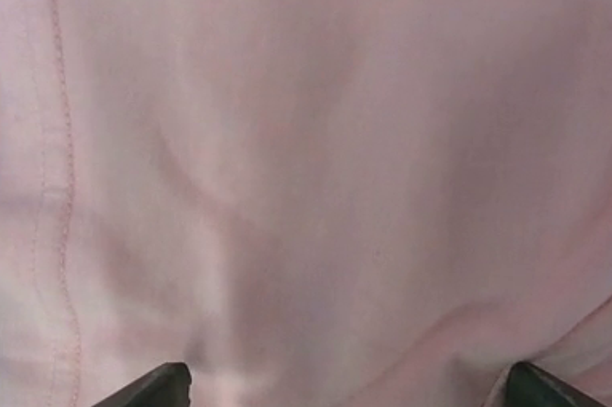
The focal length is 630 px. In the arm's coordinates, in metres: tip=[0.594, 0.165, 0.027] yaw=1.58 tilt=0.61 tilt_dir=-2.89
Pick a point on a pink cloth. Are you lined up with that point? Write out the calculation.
Pink cloth: pixel (366, 157)
Going straight down, the gripper lands at: (345, 377)
Offset right in the image ~ 0.005 m
Offset up in the image ~ 0.051 m
Image right, in the arm's axes = (cos(yaw), sin(yaw)) = (cos(1.58), sin(1.58)) = (-0.009, 1.000)
Image up, in the arm's axes = (-sin(yaw), cos(yaw)) = (-1.000, -0.009)
Move = offset right * image right + offset up * image up = 0.005 * (-0.009, 1.000) + 0.051 * (-1.000, -0.009) = (-0.051, 0.005) m
Target = tip + move = (0.594, 0.165) + (-0.051, 0.005) = (0.543, 0.170) m
Length of the move = sqrt((-0.051)**2 + 0.005**2) = 0.051 m
Lined up (within 0.02 m)? 0.051 >= 0.02, so no
